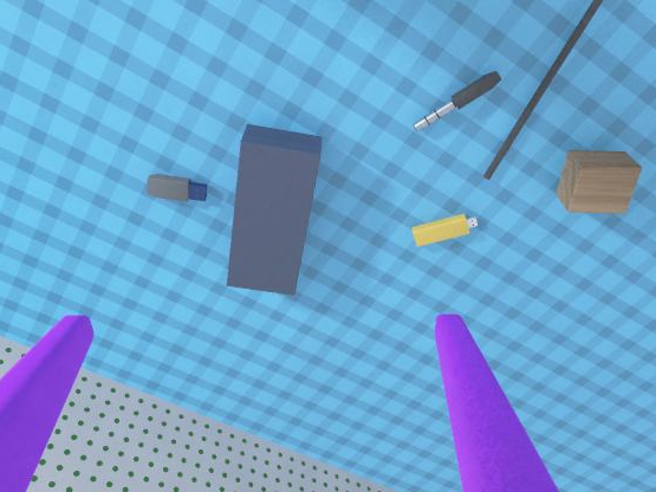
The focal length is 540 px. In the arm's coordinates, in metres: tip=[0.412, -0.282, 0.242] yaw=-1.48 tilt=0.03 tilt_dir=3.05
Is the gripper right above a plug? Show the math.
Plug: pixel (461, 98)
Spot straight below the gripper: (310, 46)
Error right in the image ≈ 0.095 m
Error up in the image ≈ -0.030 m
Image right, in the arm's axes = (cos(yaw), sin(yaw)) = (cos(-1.48), sin(-1.48)) = (0.091, -0.996)
Image up, in the arm's axes = (-sin(yaw), cos(yaw)) = (0.996, 0.091)
Move = error right × image right + error up × image up = 0.095 × (0.091, -0.996) + (-0.030) × (0.996, 0.091) = (-0.021, -0.097) m
Goal = tip + move = (0.412, -0.282) + (-0.021, -0.097) = (0.391, -0.379) m
Distance to move = √((-0.021)² + (-0.097)²) = 0.099 m
Lined up (within 0.02 m)? 0.099 ≥ 0.02, so no
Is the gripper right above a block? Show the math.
Block: pixel (272, 208)
Spot straight below the gripper: (310, 46)
Error right in the image ≈ -0.026 m
Error up in the image ≈ -0.100 m
Image right, in the arm's axes = (cos(yaw), sin(yaw)) = (cos(-1.48), sin(-1.48)) = (0.091, -0.996)
Image up, in the arm's axes = (-sin(yaw), cos(yaw)) = (0.996, 0.091)
Move = error right × image right + error up × image up = -0.026 × (0.091, -0.996) + (-0.100) × (0.996, 0.091) = (-0.102, 0.017) m
Goal = tip + move = (0.412, -0.282) + (-0.102, 0.017) = (0.310, -0.265) m
Distance to move = √((-0.102)² + 0.017²) = 0.103 m
Lined up (within 0.02 m)? 0.103 ≥ 0.02, so no
